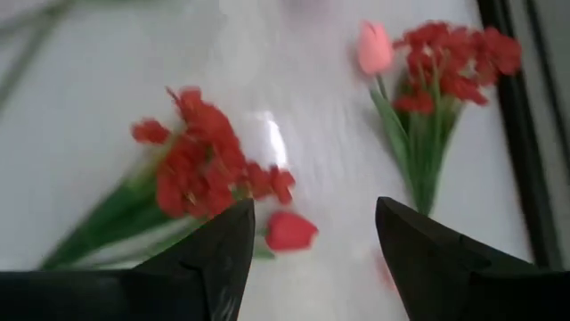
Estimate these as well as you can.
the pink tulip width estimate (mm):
34
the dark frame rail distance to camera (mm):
325
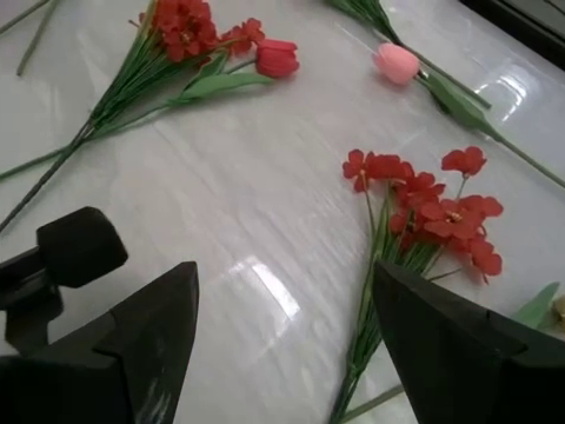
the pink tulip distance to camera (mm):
387
